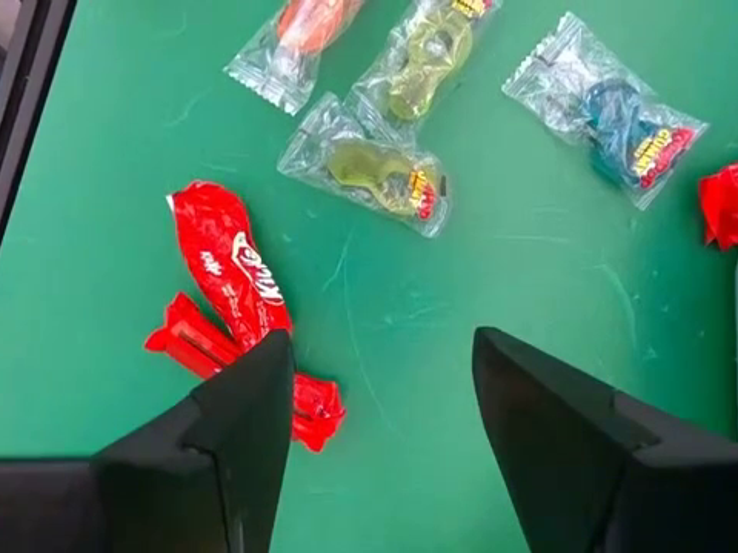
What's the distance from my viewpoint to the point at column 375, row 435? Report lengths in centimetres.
22.7
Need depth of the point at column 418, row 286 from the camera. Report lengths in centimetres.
21.9
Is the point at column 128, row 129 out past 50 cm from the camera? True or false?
False
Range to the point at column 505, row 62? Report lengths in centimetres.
20.8
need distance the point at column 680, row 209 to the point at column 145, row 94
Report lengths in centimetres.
23.3
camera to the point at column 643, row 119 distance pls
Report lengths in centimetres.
20.2
